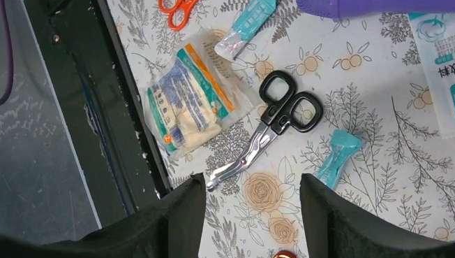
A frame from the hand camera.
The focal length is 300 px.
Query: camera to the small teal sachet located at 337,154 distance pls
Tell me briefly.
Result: Close to 242 millimetres.
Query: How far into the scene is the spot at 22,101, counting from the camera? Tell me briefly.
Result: The spot at 22,101 sits about 489 millimetres away.
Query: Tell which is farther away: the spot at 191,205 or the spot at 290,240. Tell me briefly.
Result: The spot at 290,240 is further.
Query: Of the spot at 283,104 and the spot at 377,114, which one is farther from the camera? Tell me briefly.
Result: The farther one is the spot at 283,104.
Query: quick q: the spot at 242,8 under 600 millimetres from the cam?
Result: yes
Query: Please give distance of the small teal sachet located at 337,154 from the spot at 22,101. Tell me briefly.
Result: Best guess: 477 millimetres.
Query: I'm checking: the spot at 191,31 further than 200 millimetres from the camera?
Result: yes
